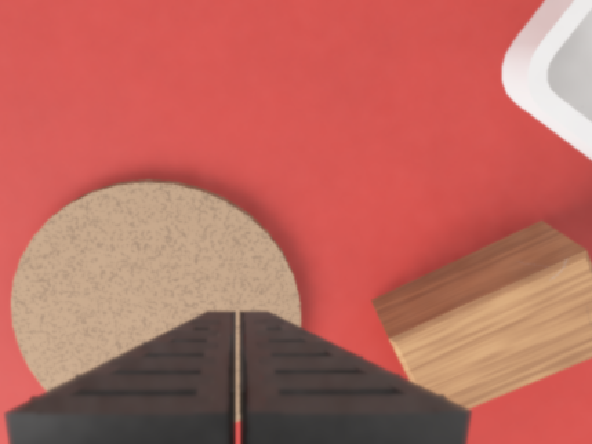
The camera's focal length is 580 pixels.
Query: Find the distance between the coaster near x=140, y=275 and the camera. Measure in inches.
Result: The camera is 7.6 inches from the coaster near x=140, y=275.
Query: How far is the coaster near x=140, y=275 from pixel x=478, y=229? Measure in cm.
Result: I'd say 11.4 centimetres.
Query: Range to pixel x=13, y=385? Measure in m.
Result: 0.206 metres, roughly.
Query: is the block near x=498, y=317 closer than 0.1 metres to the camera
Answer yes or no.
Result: no
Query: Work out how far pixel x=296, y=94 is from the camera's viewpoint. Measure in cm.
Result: Roughly 18.3 centimetres from the viewpoint.
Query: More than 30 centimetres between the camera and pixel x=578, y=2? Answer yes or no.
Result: no
